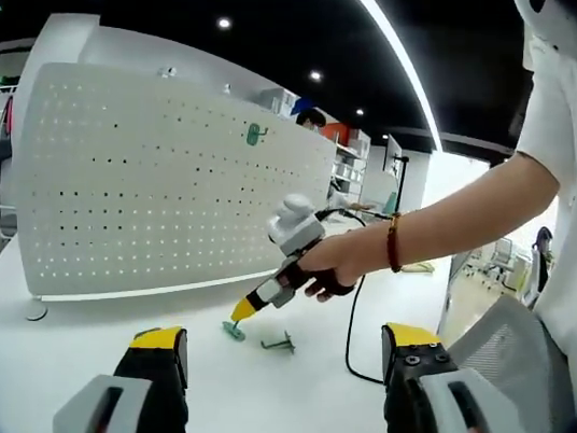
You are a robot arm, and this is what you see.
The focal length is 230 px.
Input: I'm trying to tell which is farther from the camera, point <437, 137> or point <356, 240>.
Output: My answer is point <437, 137>.
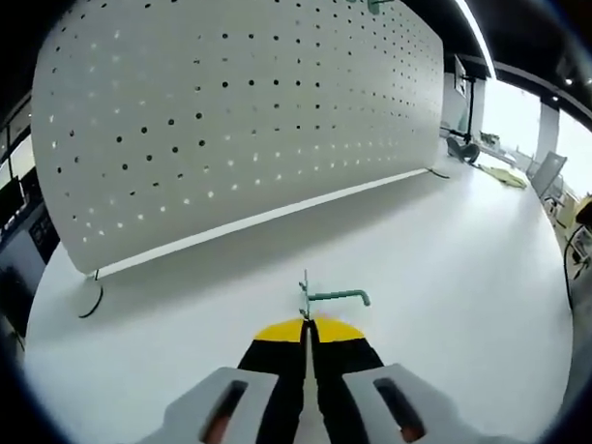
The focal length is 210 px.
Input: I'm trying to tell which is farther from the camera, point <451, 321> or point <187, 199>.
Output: My answer is point <187, 199>.
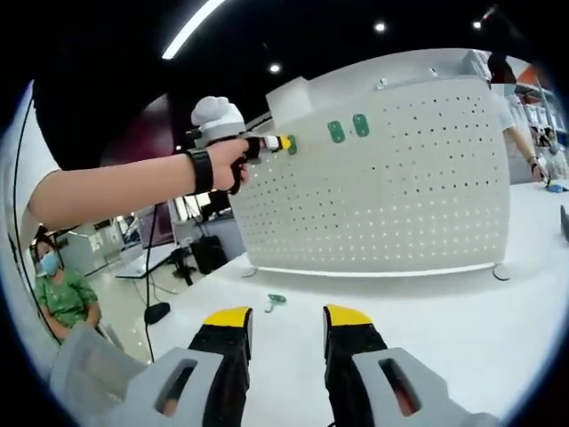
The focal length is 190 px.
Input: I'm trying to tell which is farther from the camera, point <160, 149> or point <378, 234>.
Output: My answer is point <160, 149>.
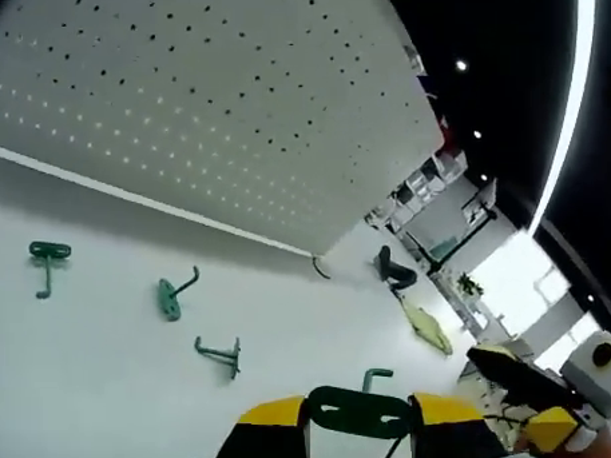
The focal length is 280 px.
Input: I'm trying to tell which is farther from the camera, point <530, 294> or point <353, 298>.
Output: My answer is point <530, 294>.
